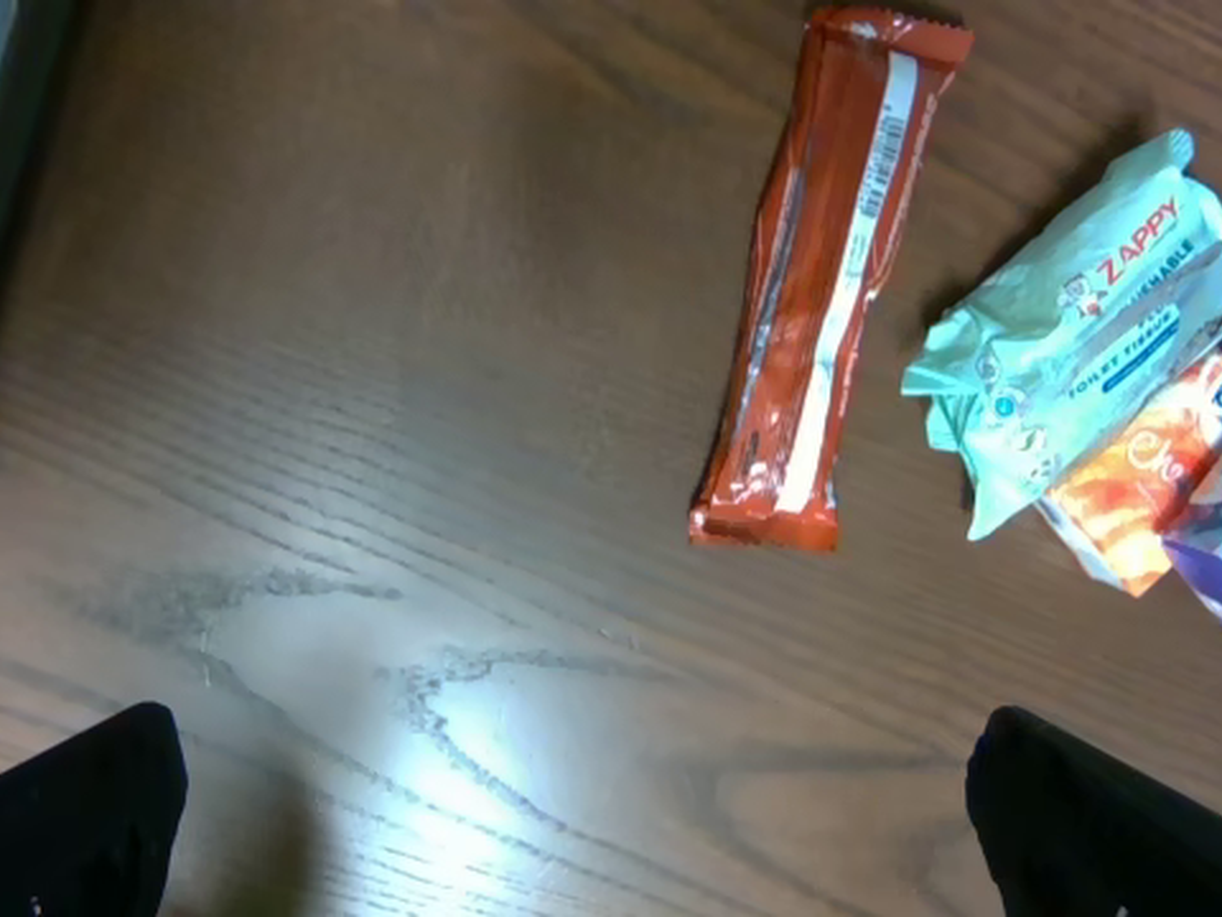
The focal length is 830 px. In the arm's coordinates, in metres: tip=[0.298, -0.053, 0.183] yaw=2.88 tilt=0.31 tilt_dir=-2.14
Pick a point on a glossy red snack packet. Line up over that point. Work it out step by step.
Glossy red snack packet: at (882, 59)
Where the gripper would land: (517, 469)
Gap right in the picture ~ 0.111 m
Gap up in the picture ~ 0.131 m
Picture right, in the arm's axes = (cos(yaw), sin(yaw)) = (cos(2.88), sin(2.88)) = (-0.966, 0.259)
Picture up, in the arm's axes = (-sin(yaw), cos(yaw)) = (-0.259, -0.966)
Move = gap right * picture right + gap up * picture up = 0.111 * (-0.966, 0.259) + 0.131 * (-0.259, -0.966) = (-0.141, -0.098) m
Goal = tip + move = (0.298, -0.053) + (-0.141, -0.098) = (0.157, -0.151) m
Distance to move = sqrt((-0.141)**2 + (-0.098)**2) = 0.172 m
Already lined up (within 0.02 m)? 0.172 >= 0.02, so no
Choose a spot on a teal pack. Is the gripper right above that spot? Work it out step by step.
Teal pack: at (1123, 291)
Where the gripper would land: (517, 469)
Gap right in the picture ~ 0.186 m
Gap up in the picture ~ 0.061 m
Picture right, in the arm's axes = (cos(yaw), sin(yaw)) = (cos(2.88), sin(2.88)) = (-0.966, 0.259)
Picture up, in the arm's axes = (-sin(yaw), cos(yaw)) = (-0.259, -0.966)
Move = gap right * picture right + gap up * picture up = 0.186 * (-0.966, 0.259) + 0.061 * (-0.259, -0.966) = (-0.195, -0.011) m
Goal = tip + move = (0.298, -0.053) + (-0.195, -0.011) = (0.103, -0.064) m
Distance to move = sqrt((-0.195)**2 + (-0.011)**2) = 0.195 m
Lined up (within 0.02 m)? 0.195 >= 0.02, so no
